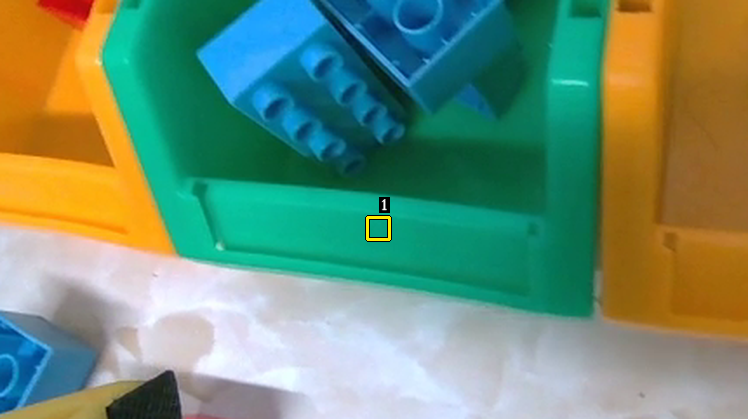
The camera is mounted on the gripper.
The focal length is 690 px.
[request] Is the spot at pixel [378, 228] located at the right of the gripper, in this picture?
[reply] No
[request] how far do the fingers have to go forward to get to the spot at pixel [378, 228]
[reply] 3.0 inches
